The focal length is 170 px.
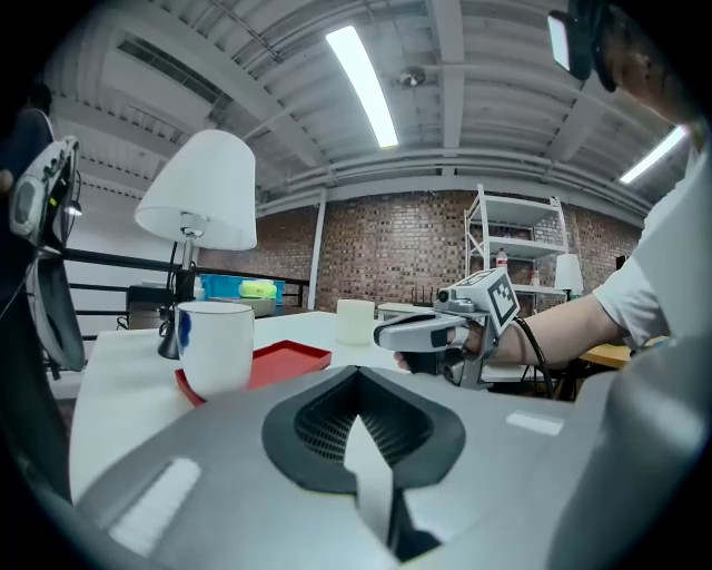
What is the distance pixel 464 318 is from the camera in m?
0.173

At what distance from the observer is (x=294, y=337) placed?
15.01 inches

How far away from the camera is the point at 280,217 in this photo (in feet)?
10.632

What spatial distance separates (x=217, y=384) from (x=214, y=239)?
0.990 ft

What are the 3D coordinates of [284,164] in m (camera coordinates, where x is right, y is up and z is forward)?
(-1.277, 2.161, 2.492)

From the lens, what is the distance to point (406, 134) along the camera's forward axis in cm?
173.2

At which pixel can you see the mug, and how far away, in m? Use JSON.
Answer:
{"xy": [216, 345], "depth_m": 0.108}

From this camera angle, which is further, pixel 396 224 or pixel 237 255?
pixel 237 255

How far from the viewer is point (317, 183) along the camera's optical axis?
251.2 centimetres

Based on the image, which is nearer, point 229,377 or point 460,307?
point 229,377

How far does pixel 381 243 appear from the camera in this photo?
93.19 inches

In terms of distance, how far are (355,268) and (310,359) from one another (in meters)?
2.252

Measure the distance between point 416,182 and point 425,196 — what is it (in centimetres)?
28.3

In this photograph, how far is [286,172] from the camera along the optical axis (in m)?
2.703

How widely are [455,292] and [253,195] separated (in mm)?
363

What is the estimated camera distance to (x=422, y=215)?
2167 mm

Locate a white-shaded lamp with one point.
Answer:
(197,195)

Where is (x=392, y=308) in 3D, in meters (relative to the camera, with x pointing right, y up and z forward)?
(0.324, -0.215, 1.463)

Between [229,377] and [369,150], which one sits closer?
[229,377]
